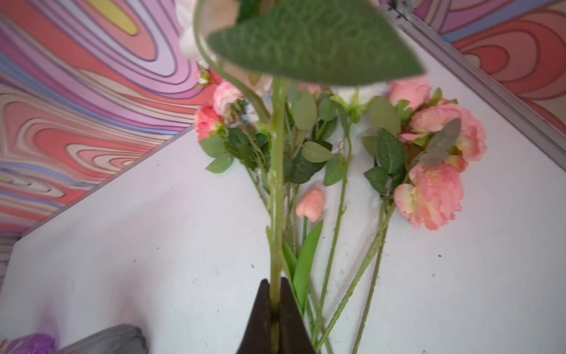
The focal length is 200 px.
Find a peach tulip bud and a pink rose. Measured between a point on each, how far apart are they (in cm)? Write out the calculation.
Peach tulip bud: pixel (311, 205), depth ~ 26.4 cm
Pink rose: pixel (427, 201), depth ~ 20.0 cm
Gap in the image plane ~ 10.6 cm
Depth gap = 26.4 - 20.0 = 6.4 cm
Straight-line distance = sqrt(gap in the image plane**2 + depth gap**2) = sqrt(10.6**2 + 6.4**2) = 12.4 cm
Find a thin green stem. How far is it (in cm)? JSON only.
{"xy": [346, 130], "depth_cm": 30.2}
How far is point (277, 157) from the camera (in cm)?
6.8
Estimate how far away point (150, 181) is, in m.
0.454
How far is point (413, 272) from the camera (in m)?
0.224
